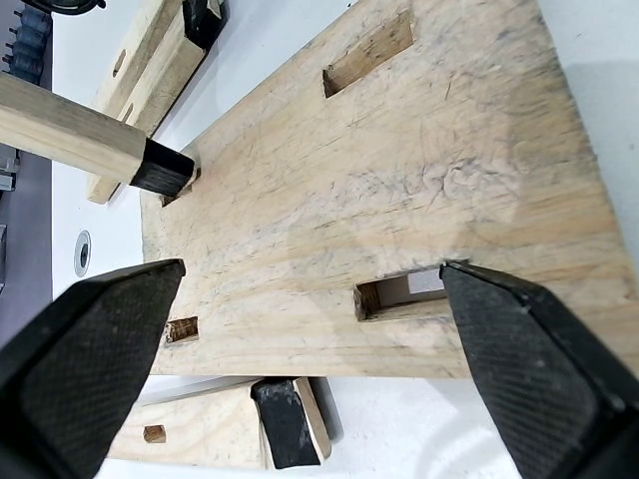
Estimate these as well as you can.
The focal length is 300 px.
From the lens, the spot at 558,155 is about 3.3 in away.
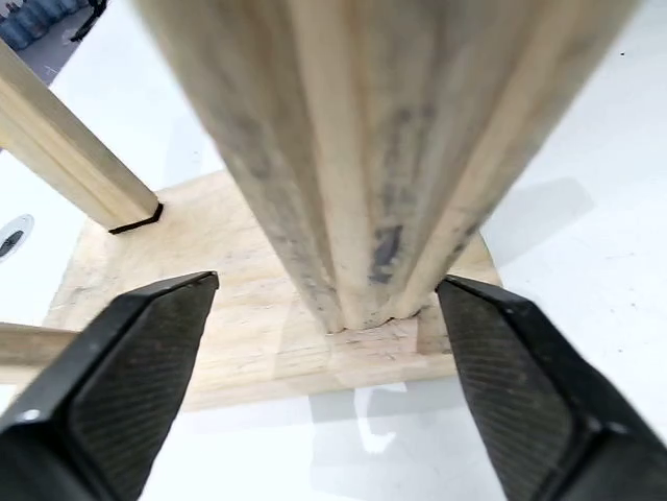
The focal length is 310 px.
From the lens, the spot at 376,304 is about 4.0 in away.
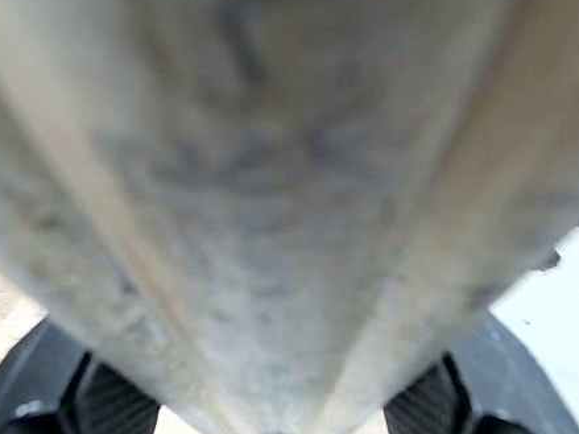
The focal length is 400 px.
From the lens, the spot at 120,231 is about 1.8 in away.
